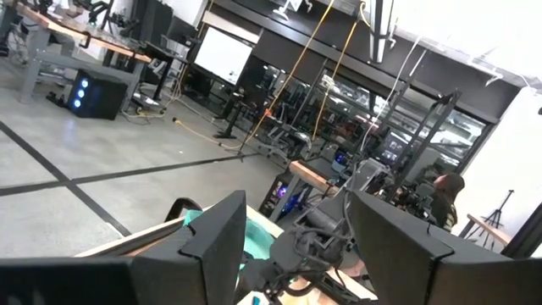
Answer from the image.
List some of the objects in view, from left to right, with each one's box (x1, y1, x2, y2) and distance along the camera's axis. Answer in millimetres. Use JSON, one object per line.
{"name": "wooden workbench", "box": [17, 3, 152, 64], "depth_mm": 2414}
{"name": "black computer tower", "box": [66, 69, 127, 120], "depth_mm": 2896}
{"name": "black computer monitor", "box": [166, 16, 197, 44], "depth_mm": 3731}
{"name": "white monitor screen", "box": [195, 27, 252, 85], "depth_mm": 3647}
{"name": "black computer monitor", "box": [244, 85, 268, 112], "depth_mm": 4515}
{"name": "wooden workbench", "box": [289, 161, 339, 196], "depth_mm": 2071}

